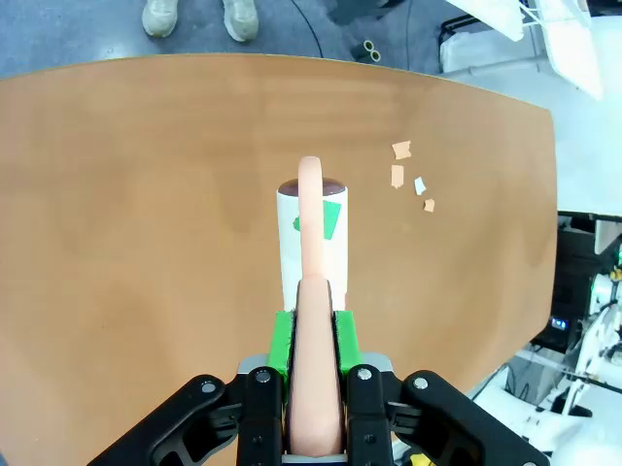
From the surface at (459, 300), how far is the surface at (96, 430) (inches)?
22in.
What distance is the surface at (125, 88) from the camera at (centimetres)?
28cm.
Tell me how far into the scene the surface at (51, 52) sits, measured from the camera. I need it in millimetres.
777mm.
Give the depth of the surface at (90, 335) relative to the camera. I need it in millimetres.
286mm.
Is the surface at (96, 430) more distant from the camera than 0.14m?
Yes.
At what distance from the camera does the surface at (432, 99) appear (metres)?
0.47m.
